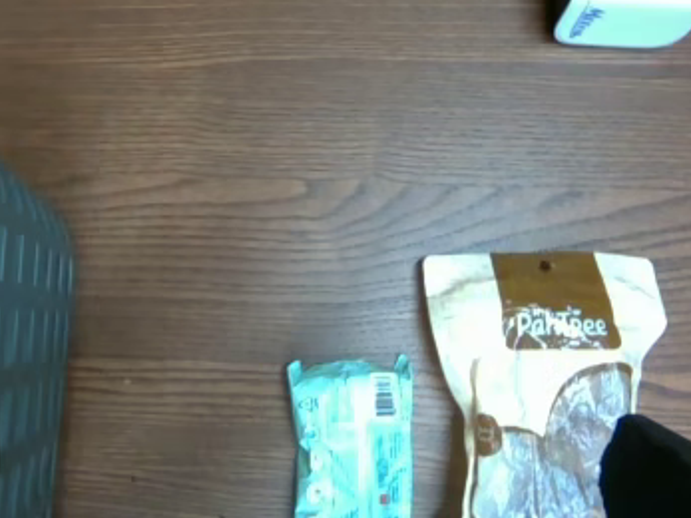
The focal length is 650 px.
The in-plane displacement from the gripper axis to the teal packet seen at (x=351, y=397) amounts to 3.5 cm right and 20.1 cm down.
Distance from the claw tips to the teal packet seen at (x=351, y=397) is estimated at 31.0 cm.
